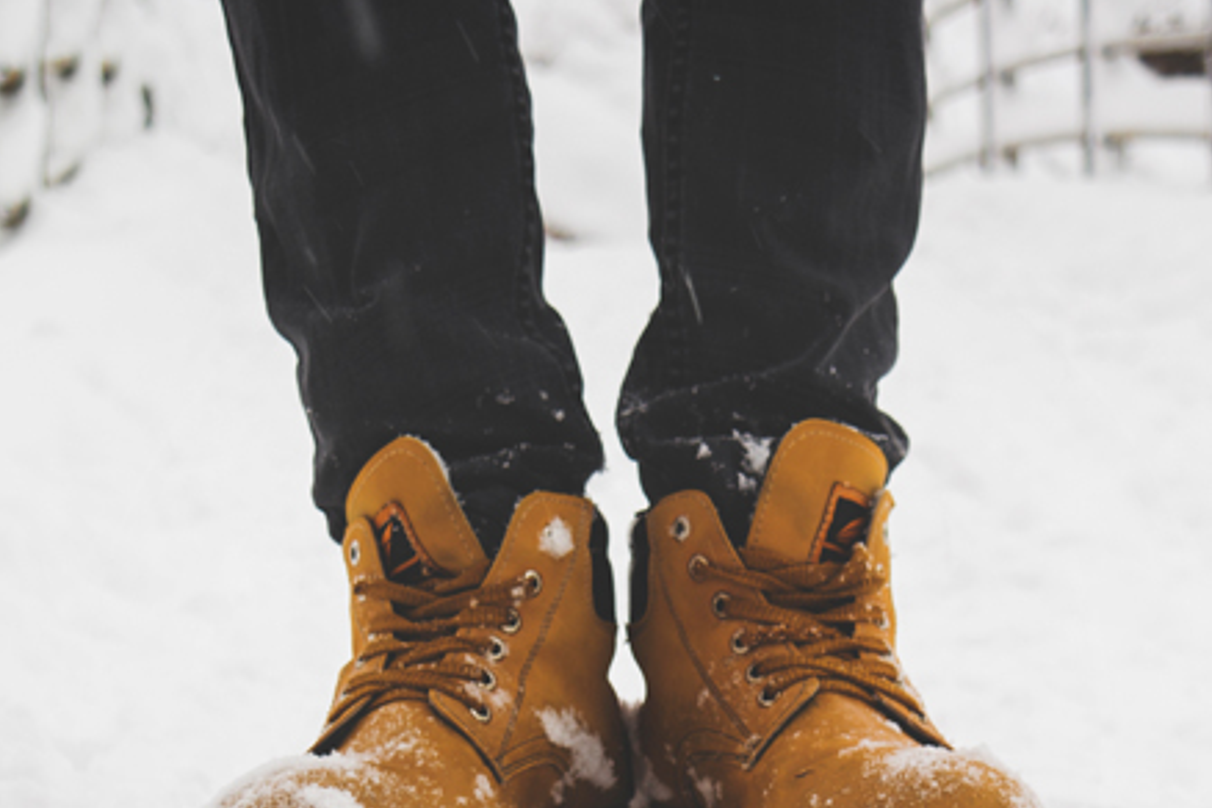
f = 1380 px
Q: From the camera, how far is the tan leather boot seen at 809,715? (in m)
A: 0.521 m
Q: From the camera's point of view, which is nearer: the boot toe cap seen at 892,803 or the boot tongue seen at 416,518?
A: The boot toe cap
